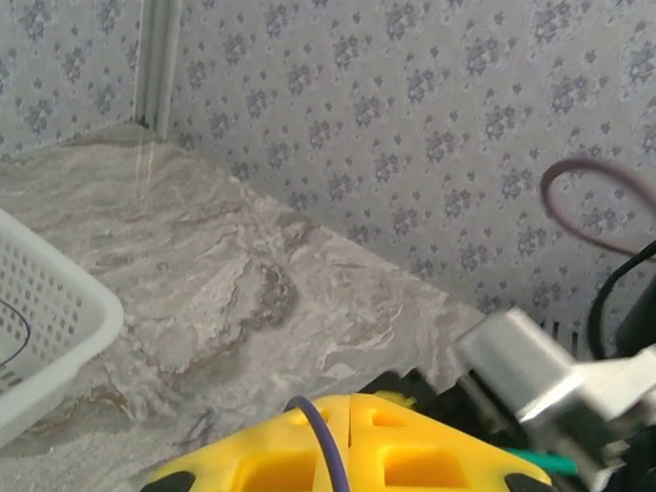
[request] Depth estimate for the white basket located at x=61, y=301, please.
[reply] About 389mm from the camera.
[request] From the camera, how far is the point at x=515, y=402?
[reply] I'd estimate 163mm.
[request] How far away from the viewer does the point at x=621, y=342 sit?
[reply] Around 225mm.
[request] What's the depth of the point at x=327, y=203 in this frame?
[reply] Around 798mm.
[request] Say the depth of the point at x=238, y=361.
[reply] Maybe 494mm.
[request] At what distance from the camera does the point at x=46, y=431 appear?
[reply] 388mm, roughly.
